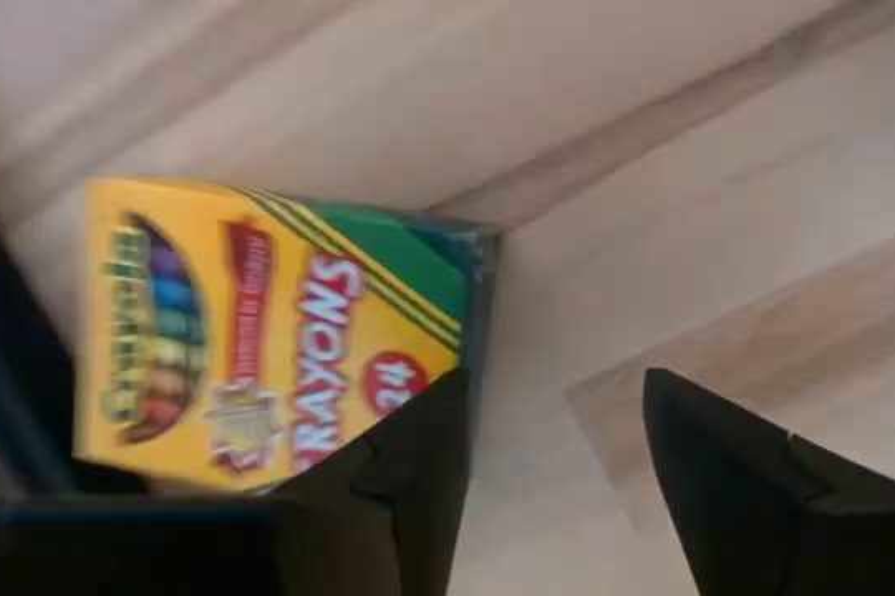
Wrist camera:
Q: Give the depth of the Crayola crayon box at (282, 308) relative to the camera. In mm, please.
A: 121 millimetres
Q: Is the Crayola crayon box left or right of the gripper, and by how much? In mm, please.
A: 62 millimetres left
